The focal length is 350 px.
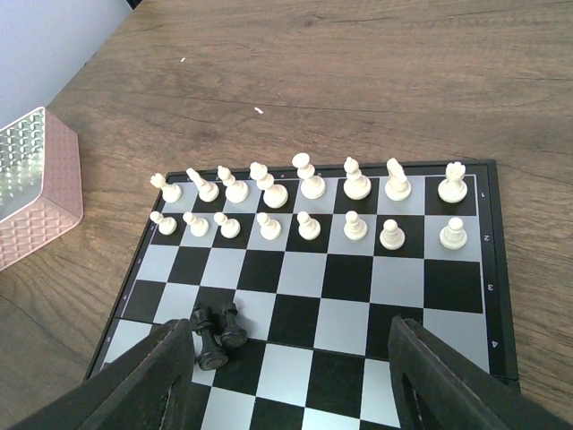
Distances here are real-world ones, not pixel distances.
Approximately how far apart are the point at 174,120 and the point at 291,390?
0.327 m

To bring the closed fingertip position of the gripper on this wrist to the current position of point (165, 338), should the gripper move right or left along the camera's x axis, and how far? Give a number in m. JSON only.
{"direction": "left", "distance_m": 0.029}

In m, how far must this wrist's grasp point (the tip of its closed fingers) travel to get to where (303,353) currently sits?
0.132

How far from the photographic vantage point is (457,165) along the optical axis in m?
0.215

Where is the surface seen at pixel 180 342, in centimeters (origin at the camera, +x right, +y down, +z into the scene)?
(-2.7, 3.3, 8.9)

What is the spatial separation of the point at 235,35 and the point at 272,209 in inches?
12.05

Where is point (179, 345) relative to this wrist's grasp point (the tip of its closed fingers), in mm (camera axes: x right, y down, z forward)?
(-28, -1, -7)

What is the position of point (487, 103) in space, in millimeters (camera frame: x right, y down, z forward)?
(167, -92, 285)

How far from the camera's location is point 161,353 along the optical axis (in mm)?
76

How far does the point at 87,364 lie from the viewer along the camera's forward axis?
283mm

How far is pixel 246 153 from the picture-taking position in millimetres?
344

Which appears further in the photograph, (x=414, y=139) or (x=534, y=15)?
(x=534, y=15)

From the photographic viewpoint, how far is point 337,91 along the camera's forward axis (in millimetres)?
348

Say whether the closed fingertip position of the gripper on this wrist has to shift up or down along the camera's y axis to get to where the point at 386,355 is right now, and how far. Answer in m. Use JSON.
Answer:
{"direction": "down", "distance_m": 0.047}

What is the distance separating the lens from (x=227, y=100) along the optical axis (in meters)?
0.397

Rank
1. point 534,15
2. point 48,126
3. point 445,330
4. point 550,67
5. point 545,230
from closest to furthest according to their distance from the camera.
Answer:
point 445,330, point 545,230, point 550,67, point 534,15, point 48,126

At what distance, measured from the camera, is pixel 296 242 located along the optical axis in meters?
0.256

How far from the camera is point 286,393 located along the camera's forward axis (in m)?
0.208

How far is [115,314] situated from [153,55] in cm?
39.4

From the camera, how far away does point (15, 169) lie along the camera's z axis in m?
0.467

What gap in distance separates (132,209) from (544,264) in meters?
0.351

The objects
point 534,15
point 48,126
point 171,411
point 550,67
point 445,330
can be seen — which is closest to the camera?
point 171,411

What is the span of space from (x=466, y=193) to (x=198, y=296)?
0.669 feet

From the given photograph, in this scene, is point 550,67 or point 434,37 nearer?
point 550,67

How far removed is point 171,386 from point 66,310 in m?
0.294

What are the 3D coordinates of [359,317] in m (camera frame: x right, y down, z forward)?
(0.046, 0.064, 0.216)

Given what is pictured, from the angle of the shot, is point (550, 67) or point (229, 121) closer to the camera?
point (550, 67)
